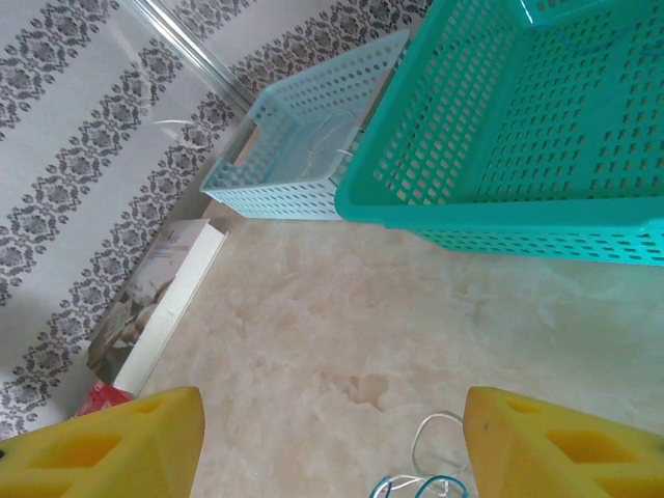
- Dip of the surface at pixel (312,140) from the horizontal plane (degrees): 1 degree
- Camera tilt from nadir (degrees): 54 degrees
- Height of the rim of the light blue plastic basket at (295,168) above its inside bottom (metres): 0.078 m
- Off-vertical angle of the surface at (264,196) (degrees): 4 degrees
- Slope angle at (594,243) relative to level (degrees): 75 degrees
